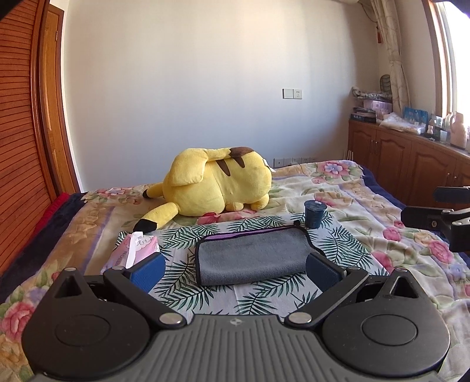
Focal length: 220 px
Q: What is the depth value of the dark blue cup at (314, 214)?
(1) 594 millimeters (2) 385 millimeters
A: (1)
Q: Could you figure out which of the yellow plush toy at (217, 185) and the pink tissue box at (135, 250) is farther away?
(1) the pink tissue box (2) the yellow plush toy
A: (2)
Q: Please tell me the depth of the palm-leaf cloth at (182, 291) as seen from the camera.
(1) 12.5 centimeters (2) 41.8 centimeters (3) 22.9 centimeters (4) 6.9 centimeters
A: (2)
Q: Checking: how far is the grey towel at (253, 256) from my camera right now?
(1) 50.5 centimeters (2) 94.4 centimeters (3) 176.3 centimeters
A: (1)
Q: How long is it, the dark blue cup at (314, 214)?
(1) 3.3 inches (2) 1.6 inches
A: (1)
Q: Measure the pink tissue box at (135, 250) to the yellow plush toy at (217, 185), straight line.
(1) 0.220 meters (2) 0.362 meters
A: (2)
